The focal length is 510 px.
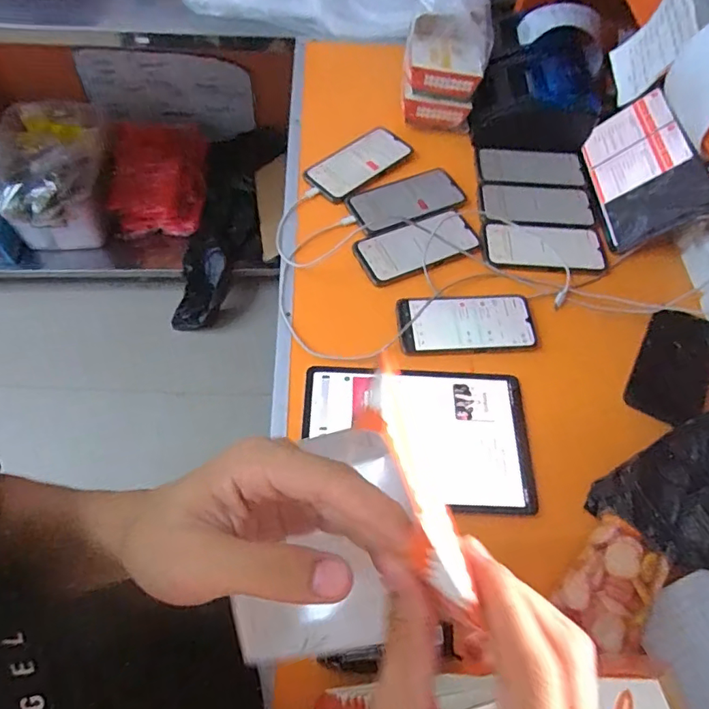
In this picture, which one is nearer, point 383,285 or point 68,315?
point 383,285

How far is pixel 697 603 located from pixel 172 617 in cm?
46.7

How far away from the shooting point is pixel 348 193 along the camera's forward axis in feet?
2.450

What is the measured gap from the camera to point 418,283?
0.669 metres

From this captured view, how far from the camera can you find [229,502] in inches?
8.32

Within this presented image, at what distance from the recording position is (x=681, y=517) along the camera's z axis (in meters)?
0.499

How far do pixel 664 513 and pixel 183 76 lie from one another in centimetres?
191.0

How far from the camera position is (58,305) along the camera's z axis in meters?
1.626

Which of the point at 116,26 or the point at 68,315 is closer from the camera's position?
the point at 116,26

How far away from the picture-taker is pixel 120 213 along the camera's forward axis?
1528 millimetres

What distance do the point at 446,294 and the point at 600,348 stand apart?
200 mm

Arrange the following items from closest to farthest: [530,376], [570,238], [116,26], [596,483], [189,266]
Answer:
[596,483], [530,376], [570,238], [116,26], [189,266]

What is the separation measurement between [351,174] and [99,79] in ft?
4.658

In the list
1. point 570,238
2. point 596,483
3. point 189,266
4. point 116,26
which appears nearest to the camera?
point 596,483

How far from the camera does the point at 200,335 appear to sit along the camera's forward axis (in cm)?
160.3

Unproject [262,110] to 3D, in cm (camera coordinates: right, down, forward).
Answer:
(-34.9, -92.1, 192.0)

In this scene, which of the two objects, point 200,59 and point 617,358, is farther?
point 200,59

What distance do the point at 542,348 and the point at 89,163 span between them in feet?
4.670

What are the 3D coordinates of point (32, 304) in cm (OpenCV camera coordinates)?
(-103.0, -16.0, 162.5)

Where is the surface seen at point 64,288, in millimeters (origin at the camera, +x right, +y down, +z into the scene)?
(-923, -209, 1617)

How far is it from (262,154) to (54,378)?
1.048 m

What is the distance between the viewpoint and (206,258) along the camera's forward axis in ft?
5.174

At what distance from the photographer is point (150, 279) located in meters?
1.611
